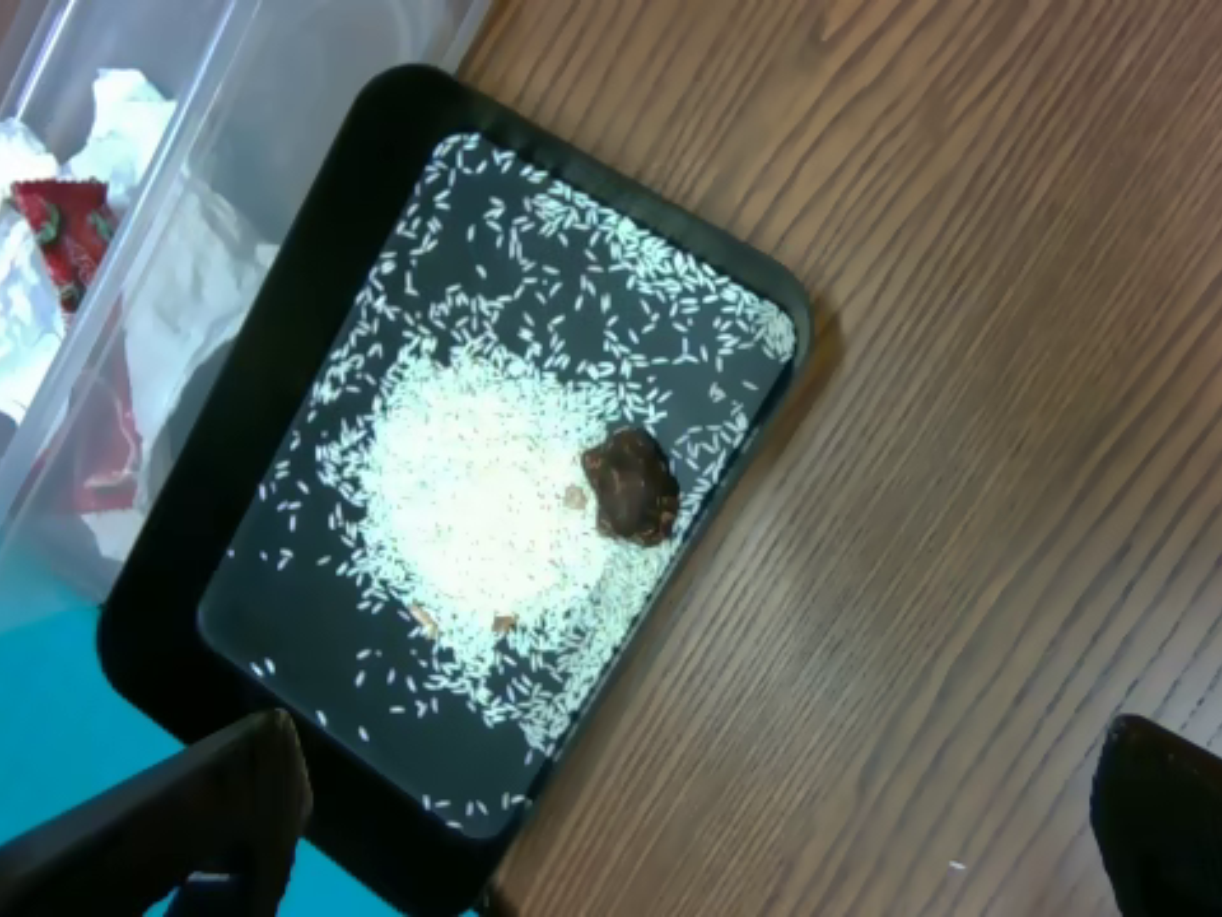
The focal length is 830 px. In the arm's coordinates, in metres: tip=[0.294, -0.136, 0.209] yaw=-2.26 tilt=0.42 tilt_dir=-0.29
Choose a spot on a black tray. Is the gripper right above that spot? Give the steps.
Black tray: pixel (189, 594)
Where the gripper would land: (799, 523)
Gap right in the image ≈ -0.259 m
Gap up in the image ≈ -0.037 m
Image right, in the arm's axes = (cos(yaw), sin(yaw)) = (cos(-2.26), sin(-2.26)) = (-0.636, -0.772)
Image up, in the arm's axes = (-sin(yaw), cos(yaw)) = (0.772, -0.636)
Move = gap right · image right + gap up · image up = -0.259 · (-0.636, -0.772) + (-0.037) · (0.772, -0.636) = (0.136, 0.223) m
New position = tip + move = (0.294, -0.136) + (0.136, 0.223) = (0.430, 0.087) m
Distance to move = √(0.136² + 0.223²) = 0.261 m
Lined up (within 0.02 m)? 0.261 ≥ 0.02, so no
